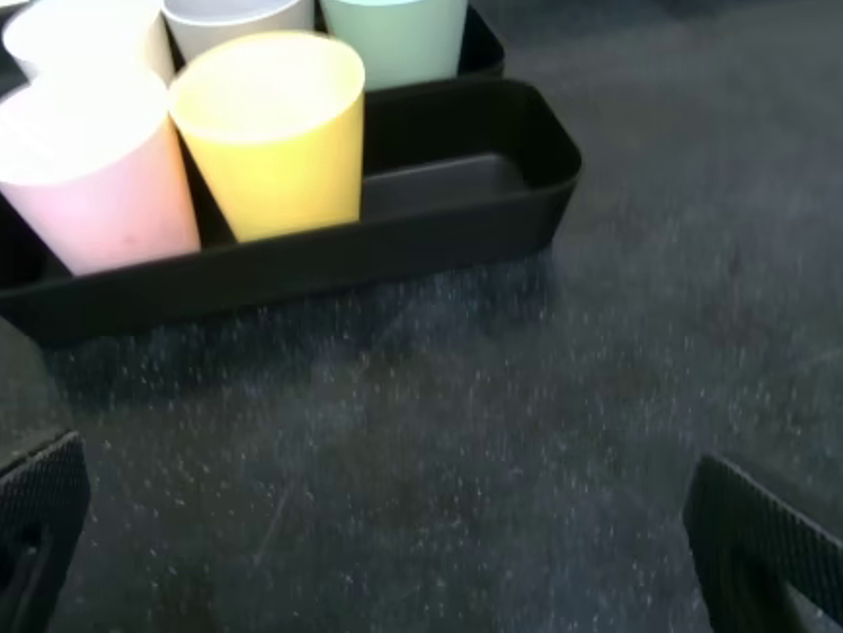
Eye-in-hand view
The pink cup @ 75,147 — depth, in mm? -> 279 mm.
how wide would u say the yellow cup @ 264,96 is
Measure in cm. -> 6.4 cm.
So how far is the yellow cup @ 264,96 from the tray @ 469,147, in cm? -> 11.2 cm.
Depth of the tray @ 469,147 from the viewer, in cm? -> 32.4 cm.
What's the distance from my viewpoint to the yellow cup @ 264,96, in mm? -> 269 mm.
